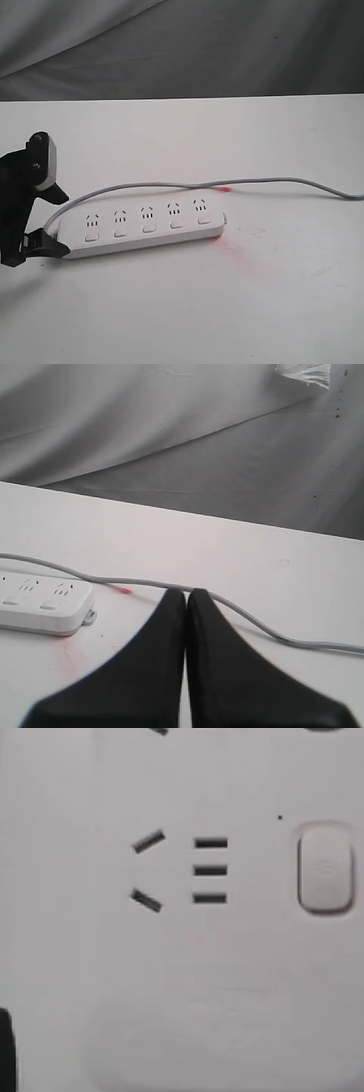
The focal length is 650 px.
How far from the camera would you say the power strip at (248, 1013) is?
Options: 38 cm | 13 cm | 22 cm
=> 13 cm
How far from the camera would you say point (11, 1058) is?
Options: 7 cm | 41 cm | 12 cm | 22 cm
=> 12 cm
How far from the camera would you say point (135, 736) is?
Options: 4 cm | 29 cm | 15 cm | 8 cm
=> 15 cm
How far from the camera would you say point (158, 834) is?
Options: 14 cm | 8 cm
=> 14 cm
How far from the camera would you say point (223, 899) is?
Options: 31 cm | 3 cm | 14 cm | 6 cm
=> 14 cm
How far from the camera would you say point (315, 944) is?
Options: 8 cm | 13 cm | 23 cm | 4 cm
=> 13 cm
